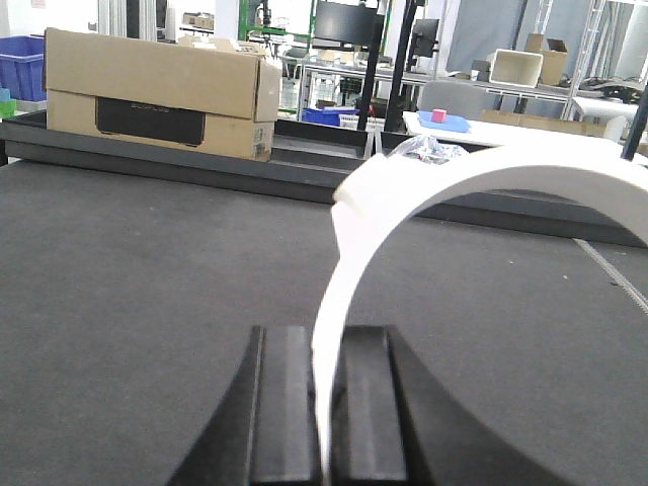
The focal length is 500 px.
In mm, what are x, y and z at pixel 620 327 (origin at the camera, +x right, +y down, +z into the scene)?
(443, 153, 757)

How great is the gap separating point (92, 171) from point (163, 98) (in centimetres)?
23.3

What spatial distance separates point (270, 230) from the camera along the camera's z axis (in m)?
0.946

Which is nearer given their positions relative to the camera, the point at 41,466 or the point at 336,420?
the point at 336,420

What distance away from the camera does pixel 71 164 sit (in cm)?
113.7

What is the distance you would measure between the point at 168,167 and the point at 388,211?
1069 mm

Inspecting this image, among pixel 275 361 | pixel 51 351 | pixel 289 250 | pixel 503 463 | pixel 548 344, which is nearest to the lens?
pixel 503 463

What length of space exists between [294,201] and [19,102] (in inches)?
44.64

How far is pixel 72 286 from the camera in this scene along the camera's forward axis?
69.7 centimetres

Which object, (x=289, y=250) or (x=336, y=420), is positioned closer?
(x=336, y=420)

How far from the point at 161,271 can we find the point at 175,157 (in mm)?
412

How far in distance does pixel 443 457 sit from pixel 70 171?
1.202m

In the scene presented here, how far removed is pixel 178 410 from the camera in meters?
0.511

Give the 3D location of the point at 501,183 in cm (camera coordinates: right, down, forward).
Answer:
(4.8, -1.1, 13.5)

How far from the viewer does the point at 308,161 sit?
1.310 meters

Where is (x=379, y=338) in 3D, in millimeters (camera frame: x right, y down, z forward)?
(11, 23, 102)

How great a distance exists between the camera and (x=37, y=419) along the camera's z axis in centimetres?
47.9

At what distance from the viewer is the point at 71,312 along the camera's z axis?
64.1 cm

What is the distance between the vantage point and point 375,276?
0.818 metres

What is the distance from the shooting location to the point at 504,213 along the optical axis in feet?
3.512

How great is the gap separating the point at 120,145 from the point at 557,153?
1.107m

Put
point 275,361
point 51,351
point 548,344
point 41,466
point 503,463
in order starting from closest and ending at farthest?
point 503,463
point 275,361
point 41,466
point 51,351
point 548,344

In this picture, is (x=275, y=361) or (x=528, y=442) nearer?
(x=275, y=361)
